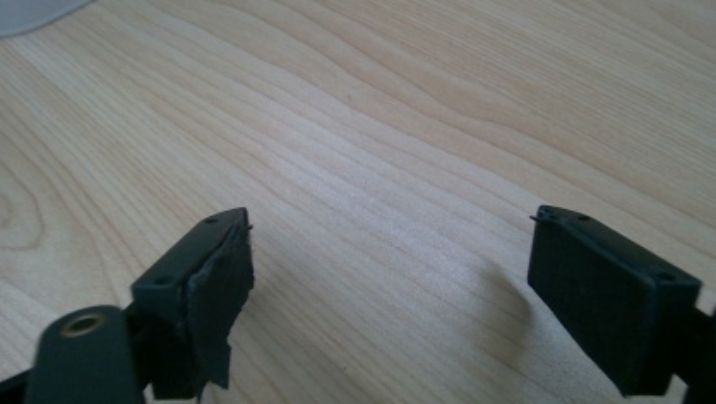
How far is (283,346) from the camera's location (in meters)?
0.102

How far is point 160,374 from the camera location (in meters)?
0.063

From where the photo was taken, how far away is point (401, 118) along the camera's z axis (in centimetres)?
13.9

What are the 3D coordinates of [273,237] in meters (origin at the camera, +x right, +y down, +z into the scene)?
(-0.026, 0.011, 0.116)

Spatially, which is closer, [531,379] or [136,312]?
[136,312]

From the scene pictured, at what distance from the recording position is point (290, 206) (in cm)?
12.1

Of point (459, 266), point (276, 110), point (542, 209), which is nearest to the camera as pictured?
point (542, 209)

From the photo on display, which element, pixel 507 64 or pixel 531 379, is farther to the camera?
pixel 507 64

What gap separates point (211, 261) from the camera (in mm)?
69

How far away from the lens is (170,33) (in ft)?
0.520

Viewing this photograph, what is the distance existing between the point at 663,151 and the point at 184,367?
16.5 centimetres

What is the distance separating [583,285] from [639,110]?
0.357ft

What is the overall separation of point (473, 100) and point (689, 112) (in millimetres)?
84

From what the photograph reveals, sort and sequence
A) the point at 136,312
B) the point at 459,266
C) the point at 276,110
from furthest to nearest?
the point at 276,110
the point at 459,266
the point at 136,312

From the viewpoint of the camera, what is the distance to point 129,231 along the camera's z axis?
0.380ft

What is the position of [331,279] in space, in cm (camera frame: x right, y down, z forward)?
(-0.8, 2.3, 11.0)

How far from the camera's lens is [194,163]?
128mm

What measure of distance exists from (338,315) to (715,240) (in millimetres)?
123

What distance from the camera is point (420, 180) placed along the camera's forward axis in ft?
0.416

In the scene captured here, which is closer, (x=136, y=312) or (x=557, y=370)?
(x=136, y=312)

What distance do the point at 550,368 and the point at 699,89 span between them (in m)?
0.134

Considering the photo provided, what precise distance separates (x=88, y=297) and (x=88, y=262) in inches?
0.42

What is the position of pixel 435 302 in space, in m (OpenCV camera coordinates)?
(0.023, 0.029, 0.108)
